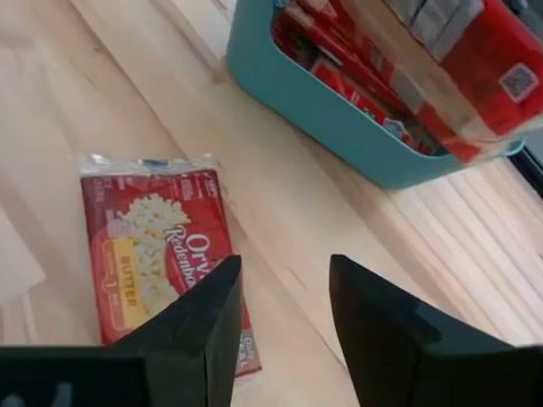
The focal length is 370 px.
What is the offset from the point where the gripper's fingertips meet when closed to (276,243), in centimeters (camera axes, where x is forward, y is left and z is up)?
(20.5, 0.2, -1.5)

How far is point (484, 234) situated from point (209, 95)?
345 mm

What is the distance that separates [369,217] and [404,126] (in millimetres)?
100

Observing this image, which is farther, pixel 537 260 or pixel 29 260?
pixel 537 260

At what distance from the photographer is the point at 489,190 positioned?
465 mm

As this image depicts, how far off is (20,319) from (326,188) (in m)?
0.267

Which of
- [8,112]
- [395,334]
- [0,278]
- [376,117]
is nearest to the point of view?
[395,334]

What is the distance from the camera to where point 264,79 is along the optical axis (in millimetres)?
336

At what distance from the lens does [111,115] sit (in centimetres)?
29.7

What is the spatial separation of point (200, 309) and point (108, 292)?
197 mm

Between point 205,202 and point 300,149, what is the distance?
0.124 meters

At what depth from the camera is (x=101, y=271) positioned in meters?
0.241

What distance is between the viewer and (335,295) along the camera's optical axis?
100 mm

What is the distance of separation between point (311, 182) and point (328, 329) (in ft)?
0.442

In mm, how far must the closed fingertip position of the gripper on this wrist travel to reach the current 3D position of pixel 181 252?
174

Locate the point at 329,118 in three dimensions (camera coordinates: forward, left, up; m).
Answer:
(0.336, -0.052, 0.077)

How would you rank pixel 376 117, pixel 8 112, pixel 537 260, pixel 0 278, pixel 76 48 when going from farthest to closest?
1. pixel 537 260
2. pixel 376 117
3. pixel 76 48
4. pixel 8 112
5. pixel 0 278

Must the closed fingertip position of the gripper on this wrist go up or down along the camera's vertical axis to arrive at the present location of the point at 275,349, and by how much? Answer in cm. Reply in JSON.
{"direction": "down", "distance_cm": 9.3}

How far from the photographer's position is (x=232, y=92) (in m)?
0.358

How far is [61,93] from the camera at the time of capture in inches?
11.30

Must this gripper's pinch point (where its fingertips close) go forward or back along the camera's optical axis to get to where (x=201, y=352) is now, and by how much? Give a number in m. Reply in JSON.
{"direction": "back", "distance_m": 0.054}

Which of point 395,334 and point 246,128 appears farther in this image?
point 246,128

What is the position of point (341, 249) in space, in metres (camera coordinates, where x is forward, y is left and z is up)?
(0.341, -0.063, -0.042)

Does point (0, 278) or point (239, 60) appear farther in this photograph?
point (239, 60)

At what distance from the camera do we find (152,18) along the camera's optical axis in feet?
1.155

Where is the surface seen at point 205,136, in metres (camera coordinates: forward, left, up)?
(0.327, 0.059, 0.060)

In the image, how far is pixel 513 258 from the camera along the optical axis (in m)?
0.437
